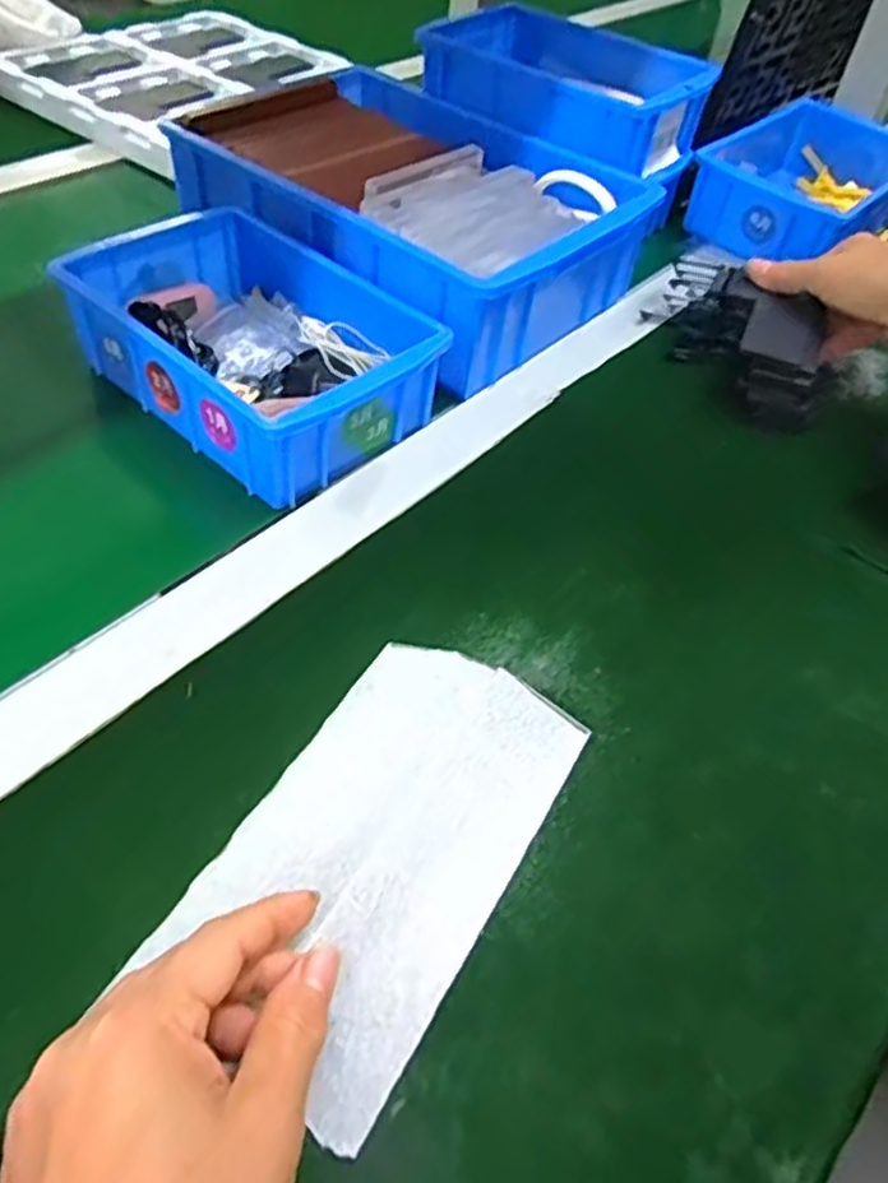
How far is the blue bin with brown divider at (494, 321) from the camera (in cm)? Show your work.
Endpoints: (163, 127), (607, 309)
Actual span ≈ 34.0 cm
Span in the image = √((607 - 163)² + (309 - 127)²) = 480 px
Focal length ≈ 830 px
Depth = focal length · actual span / span in the image = 830 · 34.0 / 480 = 58.8 cm
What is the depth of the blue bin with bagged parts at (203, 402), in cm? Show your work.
Endpoints: (67, 254), (395, 444)
Actual span ≈ 22.2 cm
Span in the image = √((395 - 67)² + (444 - 254)²) = 379 px
Depth = focal length · actual span / span in the image = 830 · 22.2 / 379 = 48.6 cm
